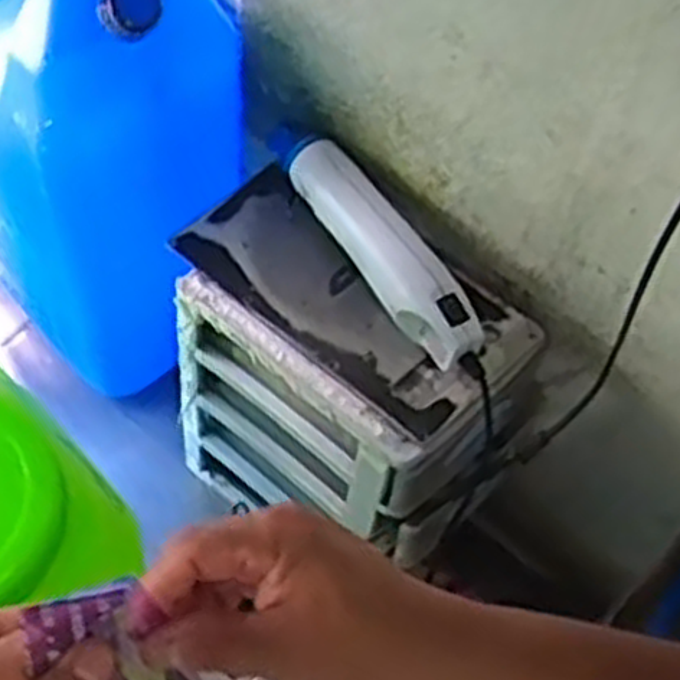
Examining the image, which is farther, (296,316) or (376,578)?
(296,316)

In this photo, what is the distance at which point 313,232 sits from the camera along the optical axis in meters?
0.797

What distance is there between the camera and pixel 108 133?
2.473ft

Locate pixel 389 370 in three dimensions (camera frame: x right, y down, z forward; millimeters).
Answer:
(32, 22, 742)

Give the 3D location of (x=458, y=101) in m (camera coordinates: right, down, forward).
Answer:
(0.072, -0.148, 0.708)

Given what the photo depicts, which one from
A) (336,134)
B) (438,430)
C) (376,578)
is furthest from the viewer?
(336,134)

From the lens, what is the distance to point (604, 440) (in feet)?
2.687

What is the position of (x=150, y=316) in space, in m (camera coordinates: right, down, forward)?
(-0.155, -0.019, 0.870)

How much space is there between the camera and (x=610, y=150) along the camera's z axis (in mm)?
651

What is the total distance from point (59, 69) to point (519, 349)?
0.364m

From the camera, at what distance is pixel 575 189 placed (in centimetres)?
69.1

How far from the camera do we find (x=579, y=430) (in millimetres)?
829

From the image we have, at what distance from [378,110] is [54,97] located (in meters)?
0.221

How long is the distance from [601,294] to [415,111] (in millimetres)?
170

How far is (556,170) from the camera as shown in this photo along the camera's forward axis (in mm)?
691

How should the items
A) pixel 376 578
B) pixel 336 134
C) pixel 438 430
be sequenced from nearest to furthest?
pixel 376 578 → pixel 438 430 → pixel 336 134

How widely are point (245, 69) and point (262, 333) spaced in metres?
0.219

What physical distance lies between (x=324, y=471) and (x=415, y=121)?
0.259 m

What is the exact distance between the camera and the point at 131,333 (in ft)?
2.922

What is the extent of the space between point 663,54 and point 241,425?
0.416 metres

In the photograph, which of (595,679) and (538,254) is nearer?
(595,679)

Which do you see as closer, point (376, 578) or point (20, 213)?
point (376, 578)

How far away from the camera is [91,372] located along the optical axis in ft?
3.202
